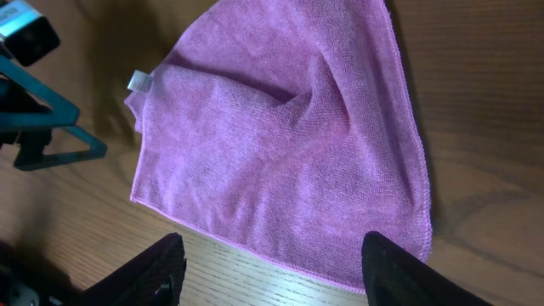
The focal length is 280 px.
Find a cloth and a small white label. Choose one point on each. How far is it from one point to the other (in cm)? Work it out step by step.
Cloth: pixel (282, 167), depth ≈ 23.6 cm
Small white label: pixel (140, 82), depth ≈ 27.0 cm
Offset across the image ≈ 16.0 cm
Depth offset = 27.0 − 23.6 = 3.4 cm
Distance = √(offset across the image² + depth offset²) = √(16.0² + 3.4²) = 16.4 cm
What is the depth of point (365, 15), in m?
0.210
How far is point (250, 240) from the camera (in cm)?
24.2
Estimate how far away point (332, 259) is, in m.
0.216
